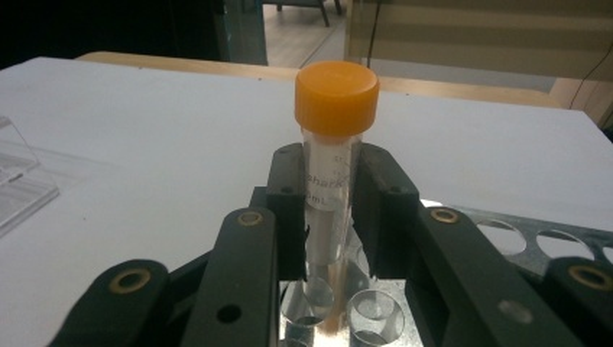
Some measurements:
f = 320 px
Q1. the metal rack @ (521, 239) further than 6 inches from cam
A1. Yes

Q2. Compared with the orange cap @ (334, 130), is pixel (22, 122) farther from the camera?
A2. Yes

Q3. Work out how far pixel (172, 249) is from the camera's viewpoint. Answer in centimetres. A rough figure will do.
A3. Pixel (172, 249) has a depth from the camera of 22 centimetres.

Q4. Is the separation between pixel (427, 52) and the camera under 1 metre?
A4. No

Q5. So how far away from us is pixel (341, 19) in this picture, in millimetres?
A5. Pixel (341, 19) has a depth from the camera of 3612 millimetres.

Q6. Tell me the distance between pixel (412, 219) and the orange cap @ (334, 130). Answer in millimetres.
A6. The 3D distance between pixel (412, 219) and the orange cap @ (334, 130) comes to 29 millimetres.

